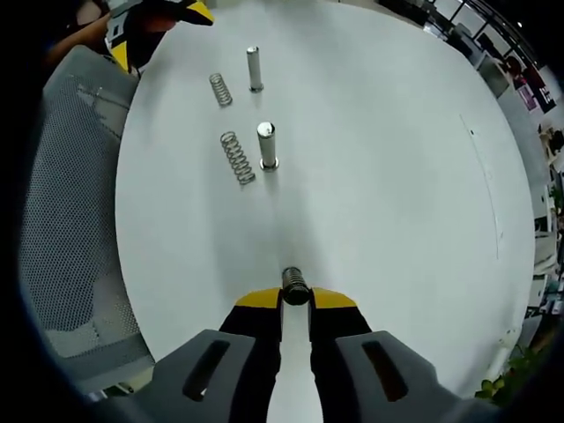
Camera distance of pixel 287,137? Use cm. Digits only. 16.9
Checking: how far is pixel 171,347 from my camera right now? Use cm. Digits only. 12.3
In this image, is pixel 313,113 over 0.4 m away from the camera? no
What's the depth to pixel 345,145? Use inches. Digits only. 6.7
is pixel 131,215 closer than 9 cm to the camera no
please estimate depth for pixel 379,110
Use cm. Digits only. 18.5
